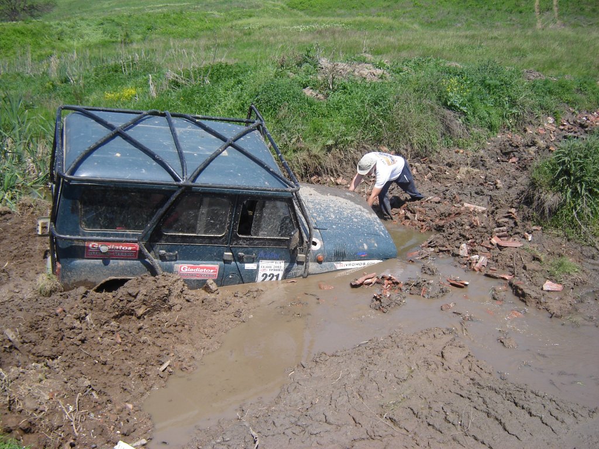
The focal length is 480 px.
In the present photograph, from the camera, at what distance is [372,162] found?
7758 mm

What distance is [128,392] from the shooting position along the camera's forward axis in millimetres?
4223

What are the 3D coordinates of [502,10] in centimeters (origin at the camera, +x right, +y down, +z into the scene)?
(1539, -1623, 3631)

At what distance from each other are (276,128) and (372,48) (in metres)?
8.25

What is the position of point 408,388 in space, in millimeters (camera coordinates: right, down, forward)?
(1003, 1509, 4410)

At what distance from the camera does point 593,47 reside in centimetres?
1886

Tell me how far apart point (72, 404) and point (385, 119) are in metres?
8.48

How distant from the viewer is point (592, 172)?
7699 mm

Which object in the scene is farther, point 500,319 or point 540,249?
point 540,249

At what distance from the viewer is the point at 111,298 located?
4.83 m

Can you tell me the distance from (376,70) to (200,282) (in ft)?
31.8

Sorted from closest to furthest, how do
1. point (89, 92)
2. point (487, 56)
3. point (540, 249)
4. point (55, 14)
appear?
point (540, 249) < point (89, 92) < point (487, 56) < point (55, 14)

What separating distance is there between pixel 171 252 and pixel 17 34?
28.5 metres

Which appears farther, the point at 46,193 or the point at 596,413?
the point at 46,193

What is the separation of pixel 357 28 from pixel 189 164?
77.6ft

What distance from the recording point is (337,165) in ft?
32.8

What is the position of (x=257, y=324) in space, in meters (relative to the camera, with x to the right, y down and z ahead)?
(-0.46, 1.11, 5.32)

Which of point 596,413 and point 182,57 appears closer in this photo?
point 596,413

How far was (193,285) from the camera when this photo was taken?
5.33 metres

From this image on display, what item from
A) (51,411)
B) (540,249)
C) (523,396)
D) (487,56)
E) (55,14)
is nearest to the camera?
(51,411)

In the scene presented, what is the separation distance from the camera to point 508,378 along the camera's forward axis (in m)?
4.66

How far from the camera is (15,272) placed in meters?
5.84

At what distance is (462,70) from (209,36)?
614 inches
